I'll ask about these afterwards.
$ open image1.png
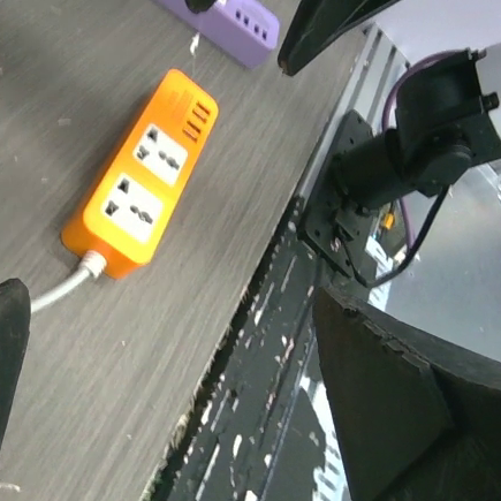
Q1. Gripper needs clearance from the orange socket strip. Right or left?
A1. right

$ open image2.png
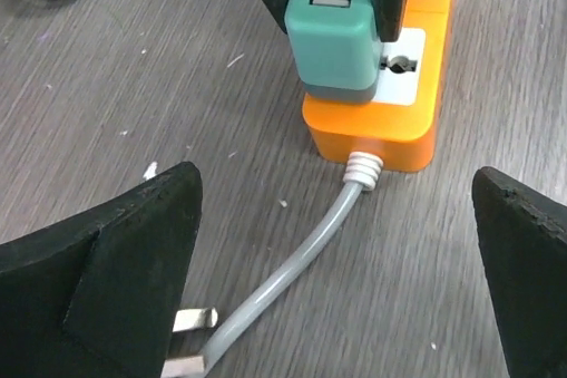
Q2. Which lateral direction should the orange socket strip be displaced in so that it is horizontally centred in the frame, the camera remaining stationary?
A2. left

